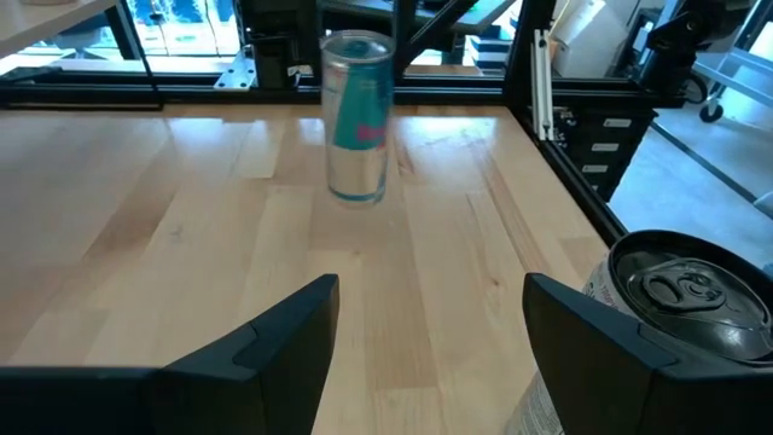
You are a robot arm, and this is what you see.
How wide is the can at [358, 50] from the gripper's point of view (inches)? 1.9 inches
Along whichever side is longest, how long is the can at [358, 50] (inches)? 5.7 inches
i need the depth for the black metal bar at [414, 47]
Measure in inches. 21.1 inches
